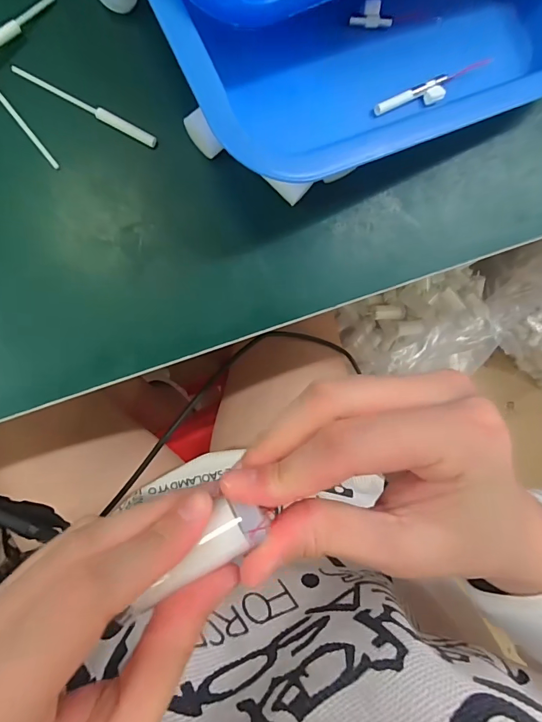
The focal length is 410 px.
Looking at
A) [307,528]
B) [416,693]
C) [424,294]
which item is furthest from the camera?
[424,294]

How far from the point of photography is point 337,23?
19.8 centimetres

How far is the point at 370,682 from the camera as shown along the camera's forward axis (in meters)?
0.16

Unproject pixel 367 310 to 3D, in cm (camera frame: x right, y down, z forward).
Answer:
(14.0, -7.4, 59.7)

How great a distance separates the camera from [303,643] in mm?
201

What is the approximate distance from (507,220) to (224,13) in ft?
0.59

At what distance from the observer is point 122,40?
202mm

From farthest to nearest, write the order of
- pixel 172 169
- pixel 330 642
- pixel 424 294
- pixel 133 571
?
pixel 424 294, pixel 172 169, pixel 330 642, pixel 133 571

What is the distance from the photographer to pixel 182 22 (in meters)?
0.16

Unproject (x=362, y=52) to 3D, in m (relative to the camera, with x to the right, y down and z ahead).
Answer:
(0.046, -0.154, 0.206)

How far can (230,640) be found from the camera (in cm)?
21.5

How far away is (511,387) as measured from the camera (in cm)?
106.5

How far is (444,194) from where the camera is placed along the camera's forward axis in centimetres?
23.2

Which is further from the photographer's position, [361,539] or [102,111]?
[102,111]

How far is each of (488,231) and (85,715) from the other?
0.28 m

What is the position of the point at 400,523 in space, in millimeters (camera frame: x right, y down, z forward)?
(43, 54, 136)

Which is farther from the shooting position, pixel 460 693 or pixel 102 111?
pixel 102 111

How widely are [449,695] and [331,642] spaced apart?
2.23 inches

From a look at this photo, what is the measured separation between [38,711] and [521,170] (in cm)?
31.0

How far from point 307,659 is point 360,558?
8.9 cm

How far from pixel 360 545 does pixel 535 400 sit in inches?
44.93

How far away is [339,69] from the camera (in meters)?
0.20
